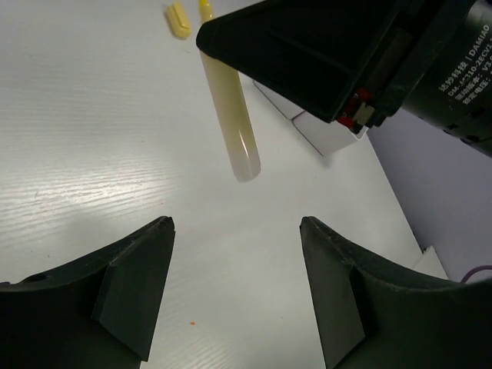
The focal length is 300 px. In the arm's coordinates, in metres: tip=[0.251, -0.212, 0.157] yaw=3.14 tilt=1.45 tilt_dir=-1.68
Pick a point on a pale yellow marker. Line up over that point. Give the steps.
Pale yellow marker: pixel (223, 77)
Spot straight below the gripper: (129, 278)
Offset right in the image ≈ -0.021 m, ignoring height (the point only appears right of the landing spot because of the viewpoint)
Offset up in the image ≈ 0.075 m
Image right, in the arm's axes = (cos(yaw), sin(yaw)) = (cos(3.14), sin(3.14)) = (-1.000, 0.002)
Image up, in the arm's axes = (-sin(yaw), cos(yaw)) = (-0.002, -1.000)
Move = offset right · image right + offset up · image up = -0.021 · (-1.000, 0.002) + 0.075 · (-0.002, -1.000) = (0.021, -0.075) m
New position = tip + move = (0.251, -0.212) + (0.021, -0.075) = (0.272, -0.287) m
Length of the move = √(0.021² + (-0.075)²) = 0.078 m
Lined up before the move (within 0.02 m)? 0.078 ≥ 0.02, so no
